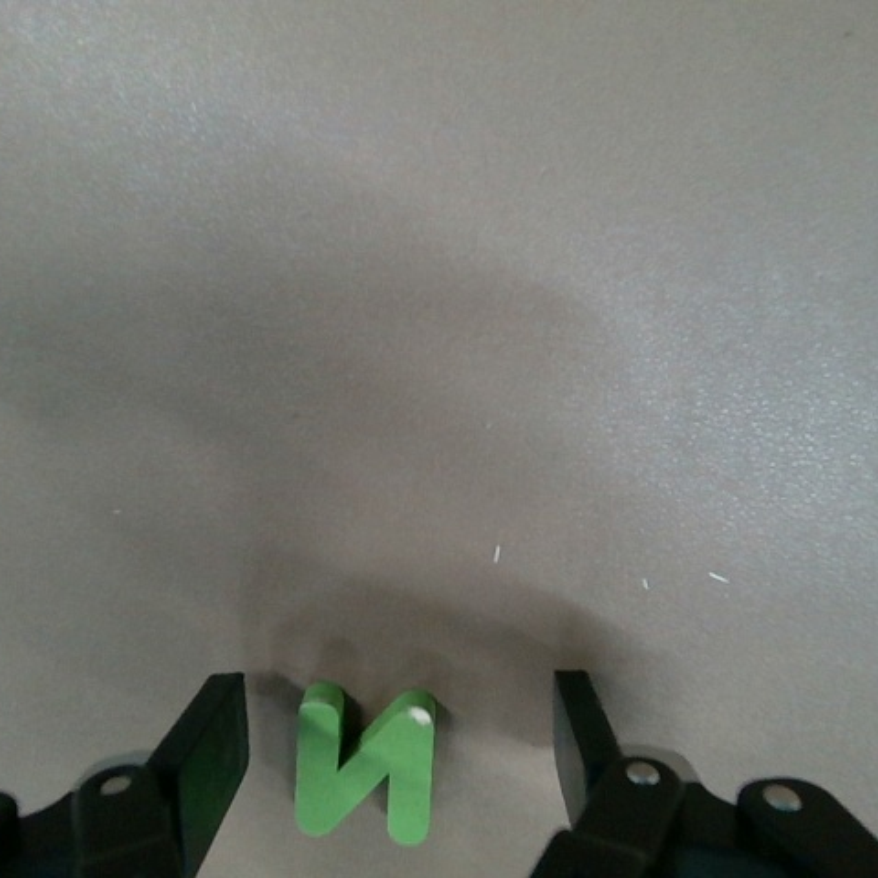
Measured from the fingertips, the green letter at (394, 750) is 0.6in away.
